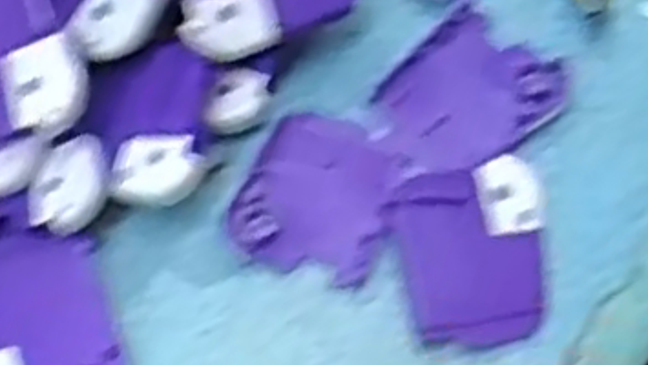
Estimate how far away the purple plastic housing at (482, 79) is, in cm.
41.8
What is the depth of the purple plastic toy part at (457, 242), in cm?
39.3
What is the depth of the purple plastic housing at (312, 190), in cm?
40.8
